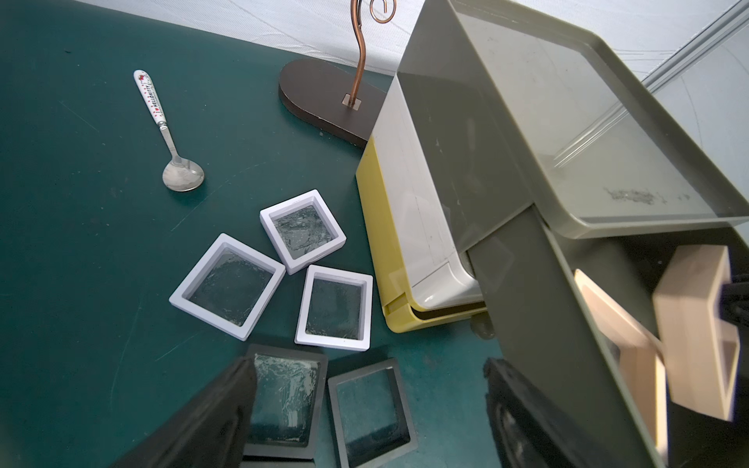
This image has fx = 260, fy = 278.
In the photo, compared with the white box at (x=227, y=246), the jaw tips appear lower.
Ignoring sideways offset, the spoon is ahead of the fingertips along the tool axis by 19.7 cm.
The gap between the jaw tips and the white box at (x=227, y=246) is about 21.2 cm.
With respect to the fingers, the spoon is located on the left.
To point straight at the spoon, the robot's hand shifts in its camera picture up.
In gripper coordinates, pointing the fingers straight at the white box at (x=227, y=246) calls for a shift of 13.8 cm left and 4.1 cm down.
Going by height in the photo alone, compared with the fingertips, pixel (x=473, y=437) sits lower.
